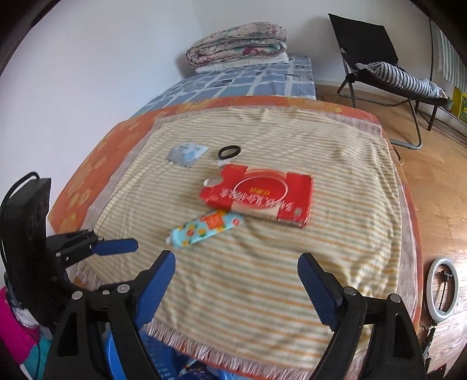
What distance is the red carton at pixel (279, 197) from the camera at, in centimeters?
Depth: 22.9 cm.
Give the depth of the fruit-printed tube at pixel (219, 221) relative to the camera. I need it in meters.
The depth is 0.242 m.
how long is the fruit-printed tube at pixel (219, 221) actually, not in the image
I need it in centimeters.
Best guess, 10.4 cm.
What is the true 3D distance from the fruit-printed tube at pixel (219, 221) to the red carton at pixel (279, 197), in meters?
0.086 m or so.
